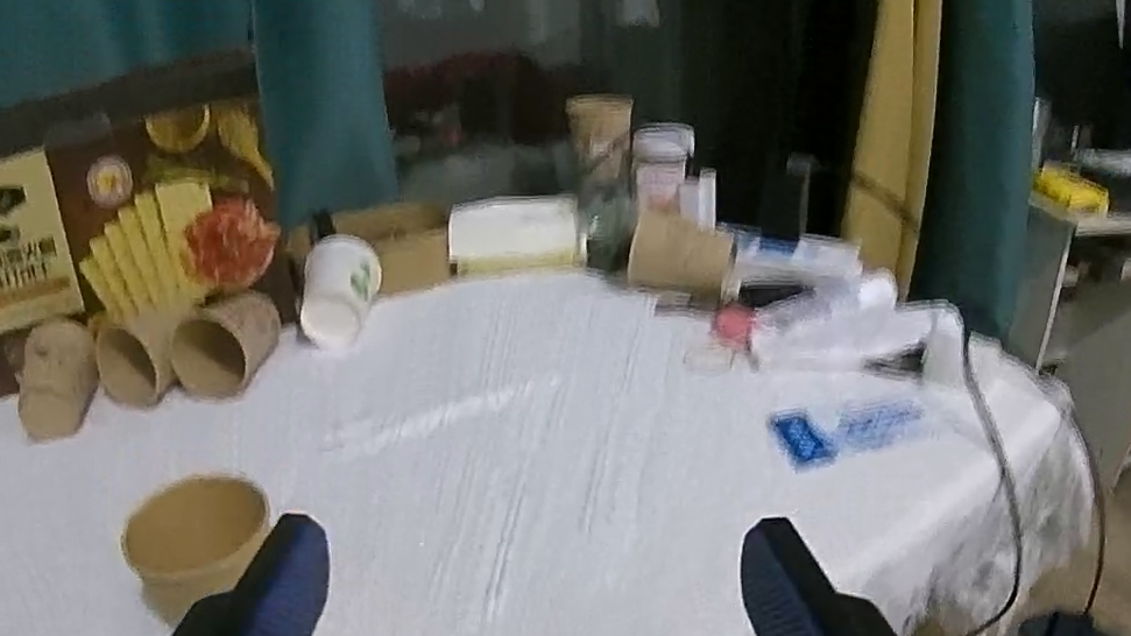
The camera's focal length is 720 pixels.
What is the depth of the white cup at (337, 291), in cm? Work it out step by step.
Real span ≈ 6.3 cm
Opposite edges: (305, 288), (376, 296)
Span in pixels = √((376 - 305)² + (296 - 288)²) = 71 px
Depth = focal length · real span / span in pixels = 720 · 6.3 / 71 = 63.9 cm
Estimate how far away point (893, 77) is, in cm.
90.3
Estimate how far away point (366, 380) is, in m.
0.551
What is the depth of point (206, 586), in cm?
26.2
